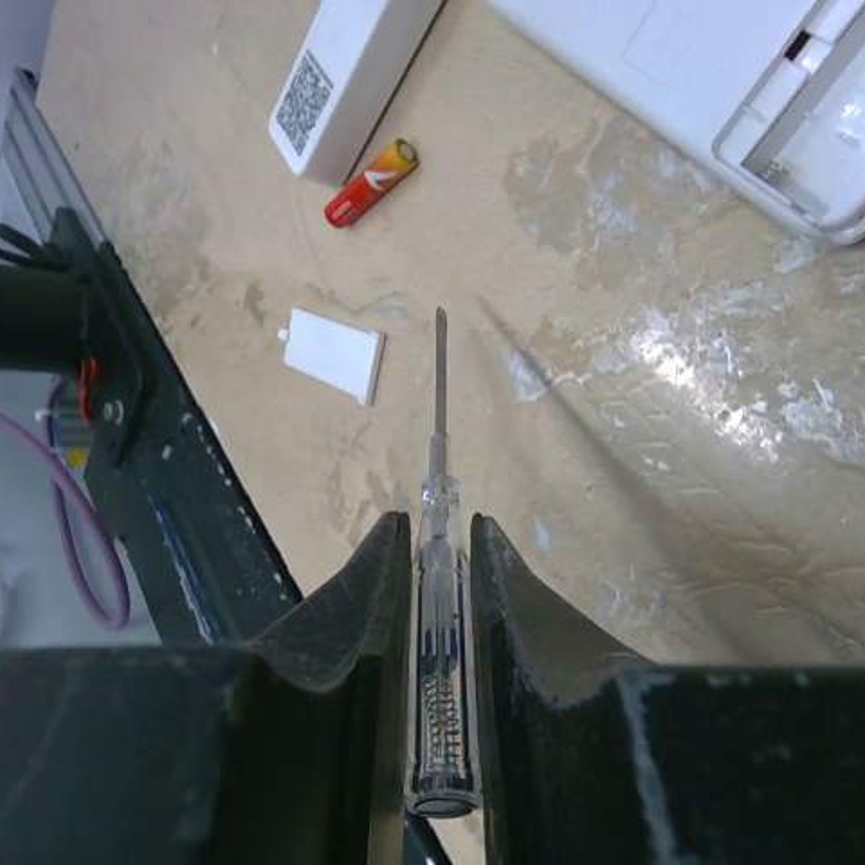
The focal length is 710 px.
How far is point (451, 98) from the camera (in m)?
0.228
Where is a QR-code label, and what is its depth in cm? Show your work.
Location: (310, 91)
Edges: (286, 136), (320, 68)
Size in pixels = √((320 − 286)² + (136 − 68)²) = 76 px
Actual size ≈ 2.7 cm
Depth = focal length × actual size / size in pixels = 710 × 2.7 / 76 = 25.2 cm
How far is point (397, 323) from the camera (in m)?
0.248
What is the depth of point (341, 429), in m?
0.271
